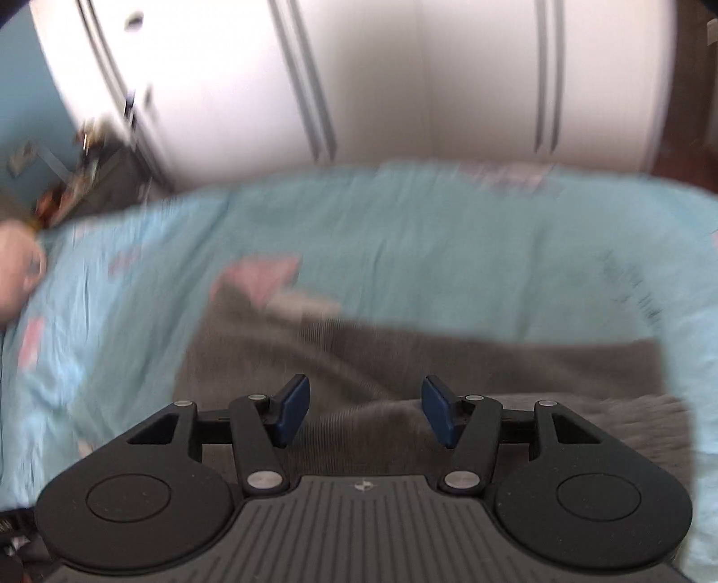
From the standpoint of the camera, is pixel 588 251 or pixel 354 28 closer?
pixel 588 251

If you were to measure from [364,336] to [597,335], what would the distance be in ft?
0.56

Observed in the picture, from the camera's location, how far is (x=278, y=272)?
0.32m

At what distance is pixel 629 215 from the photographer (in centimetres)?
28.4

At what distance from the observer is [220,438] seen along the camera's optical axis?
0.284ft

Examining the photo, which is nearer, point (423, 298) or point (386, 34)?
point (423, 298)

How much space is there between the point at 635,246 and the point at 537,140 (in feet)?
3.32

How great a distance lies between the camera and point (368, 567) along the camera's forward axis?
0.04 m

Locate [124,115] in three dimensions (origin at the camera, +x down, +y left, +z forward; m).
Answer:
(-0.880, 1.144, 1.095)

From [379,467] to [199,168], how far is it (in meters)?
1.64

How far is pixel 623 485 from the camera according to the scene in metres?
0.04

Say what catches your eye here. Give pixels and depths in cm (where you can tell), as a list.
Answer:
- person (18, 269)
- cluttered dark stand (90, 180): 106.3 cm
- pants (404, 359): 18.5 cm
- sheet (449, 251): 29.3 cm

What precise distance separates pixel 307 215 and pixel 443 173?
0.17 meters

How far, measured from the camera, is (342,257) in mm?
319

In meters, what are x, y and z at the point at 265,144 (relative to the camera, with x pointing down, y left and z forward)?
(-0.655, 0.419, 1.251)

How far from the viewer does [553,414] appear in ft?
0.26

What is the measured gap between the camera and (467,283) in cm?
26.3
